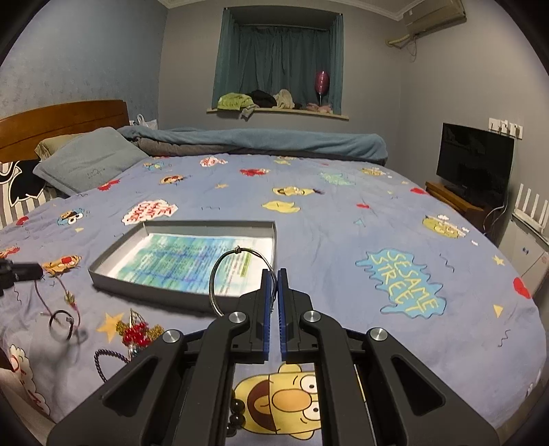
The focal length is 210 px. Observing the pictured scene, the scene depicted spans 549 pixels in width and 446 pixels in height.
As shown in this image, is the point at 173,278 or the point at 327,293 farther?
the point at 173,278

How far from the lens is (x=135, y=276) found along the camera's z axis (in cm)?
28.9

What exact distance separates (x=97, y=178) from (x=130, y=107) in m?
1.393

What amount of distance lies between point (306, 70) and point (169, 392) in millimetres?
3187

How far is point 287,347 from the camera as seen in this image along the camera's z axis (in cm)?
6.7

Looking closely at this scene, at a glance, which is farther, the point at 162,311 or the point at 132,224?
the point at 132,224

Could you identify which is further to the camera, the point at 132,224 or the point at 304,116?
the point at 304,116

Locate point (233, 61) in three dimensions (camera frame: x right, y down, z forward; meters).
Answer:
(-0.480, -2.074, 2.061)

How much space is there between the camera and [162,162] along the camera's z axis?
1.015 metres

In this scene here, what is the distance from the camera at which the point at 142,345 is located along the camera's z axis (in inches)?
7.25

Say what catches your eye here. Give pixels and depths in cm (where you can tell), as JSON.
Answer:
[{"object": "shallow grey tray", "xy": [220, 225], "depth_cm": 39.8}, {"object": "dark ring", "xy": [61, 324]}, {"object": "grey pillow", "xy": [89, 161]}, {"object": "blue cartoon-print bedspread", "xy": [343, 220], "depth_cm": 47.5}, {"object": "thin wire bangle", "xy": [237, 256]}]

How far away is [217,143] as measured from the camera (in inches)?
46.97

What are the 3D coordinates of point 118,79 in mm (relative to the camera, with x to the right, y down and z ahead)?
(-1403, -1335, 1183)

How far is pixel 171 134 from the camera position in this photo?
121.3 centimetres

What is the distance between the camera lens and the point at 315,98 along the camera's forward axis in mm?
2504

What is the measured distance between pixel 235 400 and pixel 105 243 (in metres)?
0.426

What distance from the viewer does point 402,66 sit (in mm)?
1629

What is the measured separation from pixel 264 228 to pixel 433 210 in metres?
0.577
